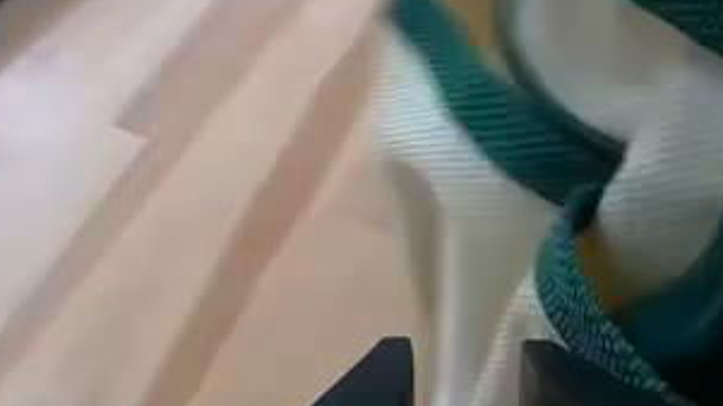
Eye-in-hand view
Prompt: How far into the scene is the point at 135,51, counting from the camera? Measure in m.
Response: It's roughly 0.288 m from the lens.

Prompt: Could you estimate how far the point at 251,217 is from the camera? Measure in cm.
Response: It's roughly 23.9 cm from the lens.

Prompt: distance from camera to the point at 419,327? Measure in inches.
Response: Close to 8.5 in.

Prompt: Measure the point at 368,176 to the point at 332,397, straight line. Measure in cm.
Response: Around 17.5 cm.

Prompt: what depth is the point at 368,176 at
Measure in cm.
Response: Estimated at 25.6 cm.

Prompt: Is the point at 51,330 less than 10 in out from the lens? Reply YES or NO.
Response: YES

